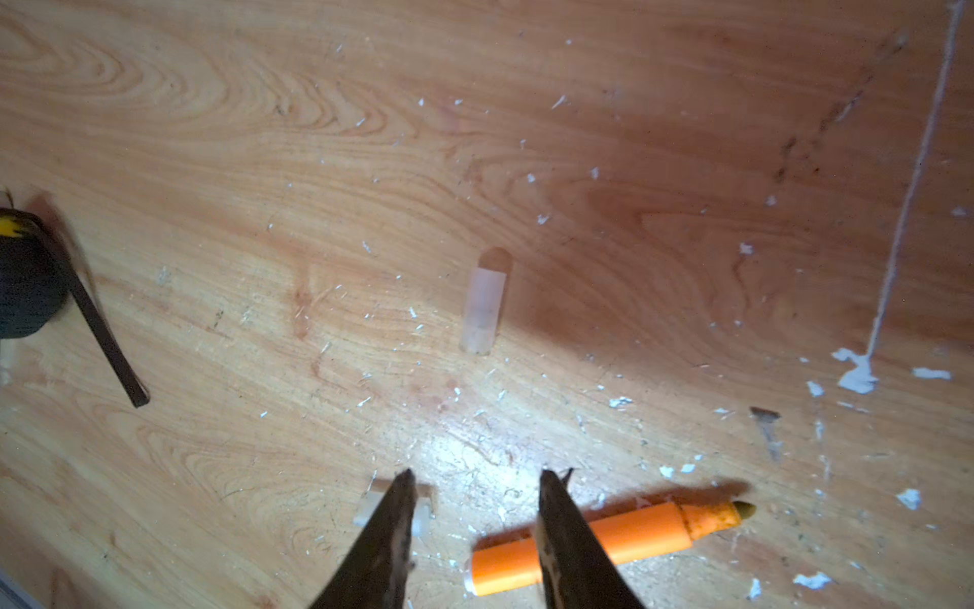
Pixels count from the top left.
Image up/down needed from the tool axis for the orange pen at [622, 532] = Down
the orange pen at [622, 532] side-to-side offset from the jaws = 6.2 cm to the right
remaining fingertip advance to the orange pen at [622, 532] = 2.2 cm
